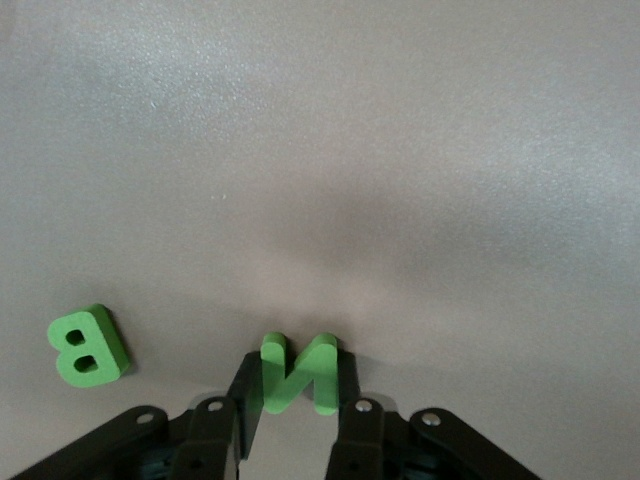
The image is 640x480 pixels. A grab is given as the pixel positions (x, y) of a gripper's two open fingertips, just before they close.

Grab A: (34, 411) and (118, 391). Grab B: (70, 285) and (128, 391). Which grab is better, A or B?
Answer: B

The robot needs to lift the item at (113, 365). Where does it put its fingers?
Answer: [[44, 294], [137, 394]]

